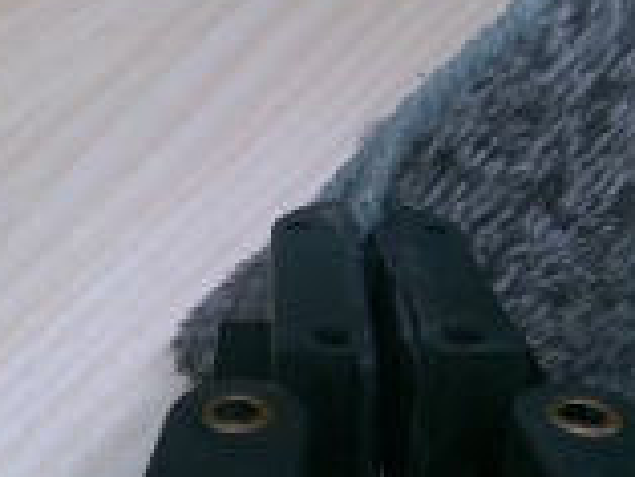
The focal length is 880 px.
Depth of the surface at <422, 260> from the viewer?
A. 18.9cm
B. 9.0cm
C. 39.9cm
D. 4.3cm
B.
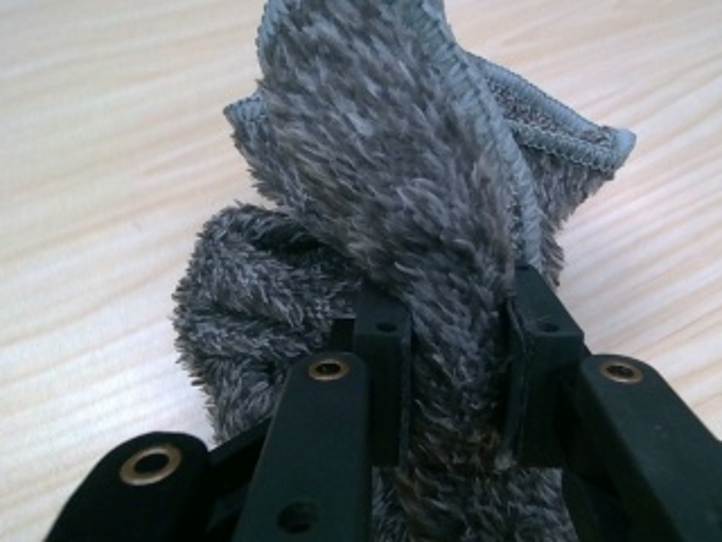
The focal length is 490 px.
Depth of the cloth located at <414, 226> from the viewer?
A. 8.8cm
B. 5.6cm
A.
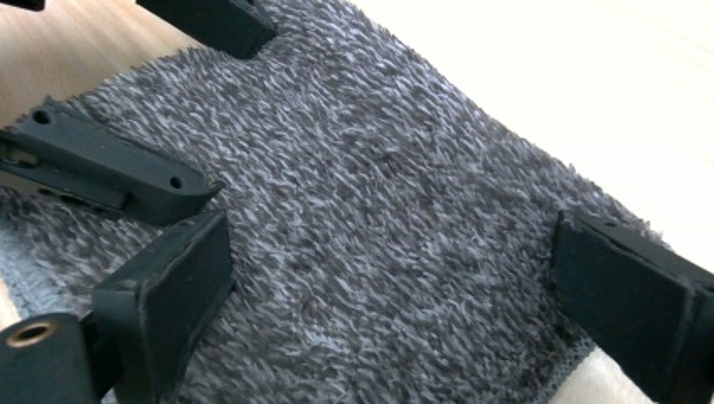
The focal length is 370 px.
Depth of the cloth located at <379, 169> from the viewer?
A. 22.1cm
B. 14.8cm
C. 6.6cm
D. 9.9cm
D.
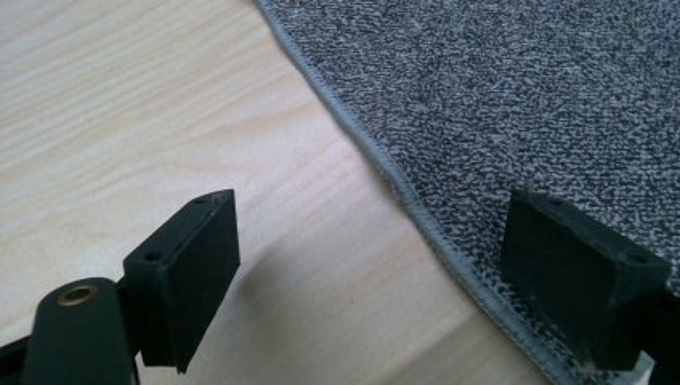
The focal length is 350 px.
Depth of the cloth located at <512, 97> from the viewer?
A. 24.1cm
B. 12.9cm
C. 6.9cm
B.
